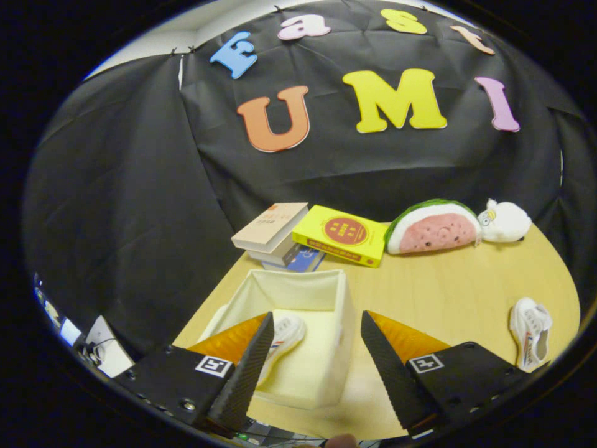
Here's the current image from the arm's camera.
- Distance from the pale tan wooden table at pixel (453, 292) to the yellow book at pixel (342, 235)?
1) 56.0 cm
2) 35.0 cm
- 2
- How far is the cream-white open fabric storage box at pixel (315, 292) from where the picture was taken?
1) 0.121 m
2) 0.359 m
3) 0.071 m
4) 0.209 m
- 2
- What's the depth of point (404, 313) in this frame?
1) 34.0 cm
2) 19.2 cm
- 1
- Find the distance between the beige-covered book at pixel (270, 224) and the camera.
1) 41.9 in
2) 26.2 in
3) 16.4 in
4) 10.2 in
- 2
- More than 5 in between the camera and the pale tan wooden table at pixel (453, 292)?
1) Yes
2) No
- 1
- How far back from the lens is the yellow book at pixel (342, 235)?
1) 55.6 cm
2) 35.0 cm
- 1
